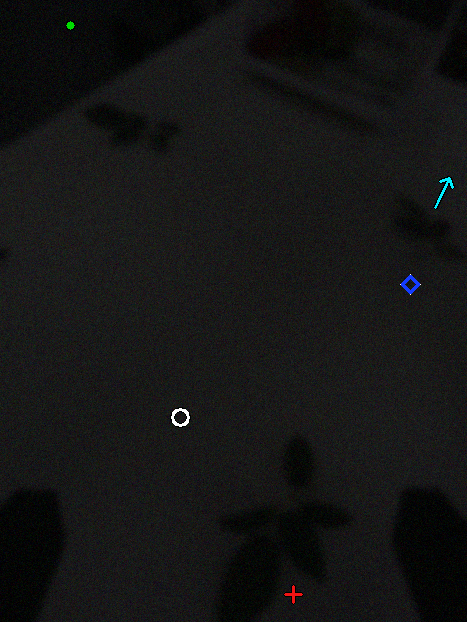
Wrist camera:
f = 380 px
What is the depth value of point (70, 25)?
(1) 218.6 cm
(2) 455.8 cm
1
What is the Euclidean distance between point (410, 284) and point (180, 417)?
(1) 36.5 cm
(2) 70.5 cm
1
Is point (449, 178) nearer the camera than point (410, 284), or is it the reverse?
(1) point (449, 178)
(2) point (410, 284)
2
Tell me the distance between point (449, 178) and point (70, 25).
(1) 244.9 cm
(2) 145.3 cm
1
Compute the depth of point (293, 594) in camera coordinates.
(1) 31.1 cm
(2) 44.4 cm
1
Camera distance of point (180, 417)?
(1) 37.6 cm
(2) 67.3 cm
1
